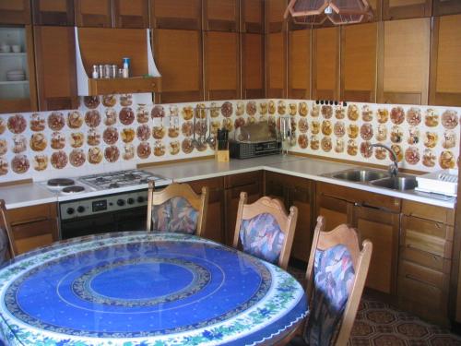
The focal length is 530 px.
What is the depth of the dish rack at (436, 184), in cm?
352.7
